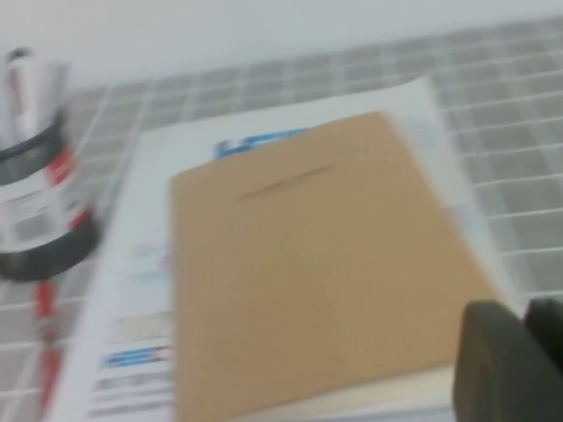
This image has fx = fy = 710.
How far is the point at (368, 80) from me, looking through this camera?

631 millimetres.

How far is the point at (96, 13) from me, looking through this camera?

664 millimetres.

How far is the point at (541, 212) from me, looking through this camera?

455 millimetres.

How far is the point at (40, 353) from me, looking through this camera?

397 millimetres.

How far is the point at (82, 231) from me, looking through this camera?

461 millimetres.

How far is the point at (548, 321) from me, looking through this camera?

100 millimetres.

